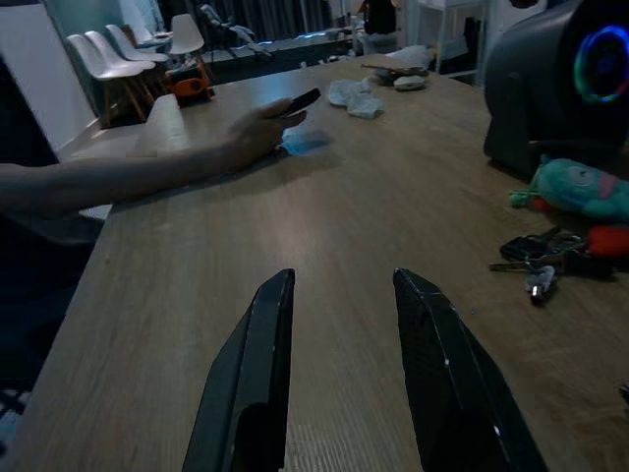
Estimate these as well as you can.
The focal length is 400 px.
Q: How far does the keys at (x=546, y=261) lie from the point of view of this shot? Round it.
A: Approximately 13 inches
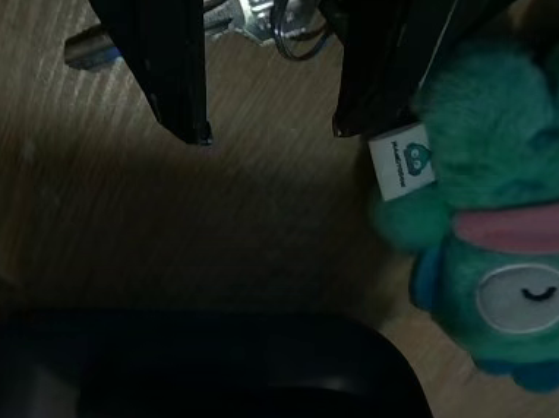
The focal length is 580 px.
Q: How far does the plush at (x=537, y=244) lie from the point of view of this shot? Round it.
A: Approximately 6 inches
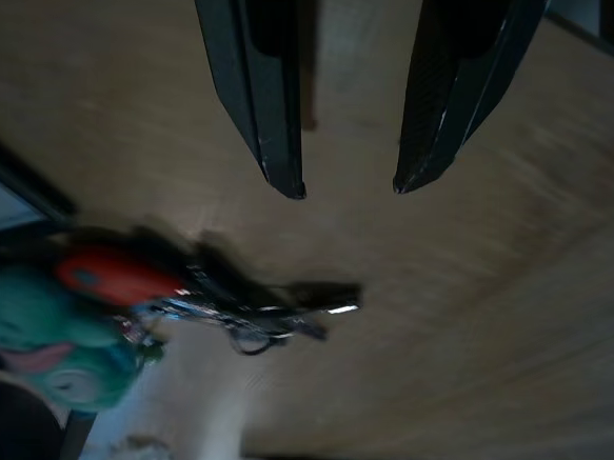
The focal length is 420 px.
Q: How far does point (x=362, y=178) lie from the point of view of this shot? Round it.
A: Approximately 6 inches
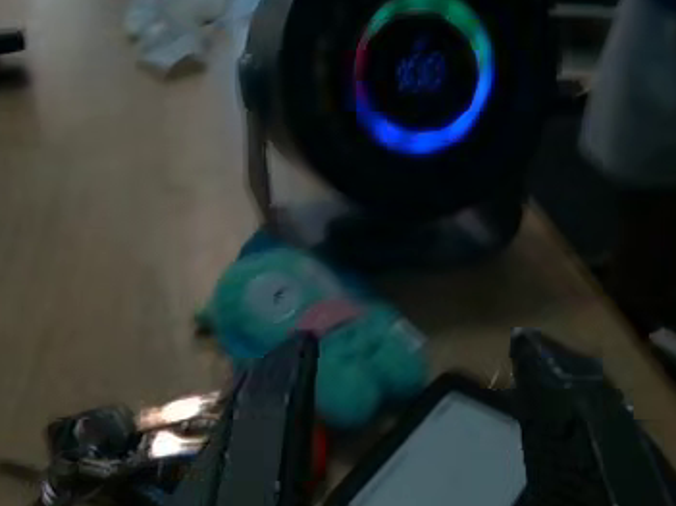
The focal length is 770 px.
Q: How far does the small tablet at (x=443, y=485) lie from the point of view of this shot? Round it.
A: Approximately 12 inches
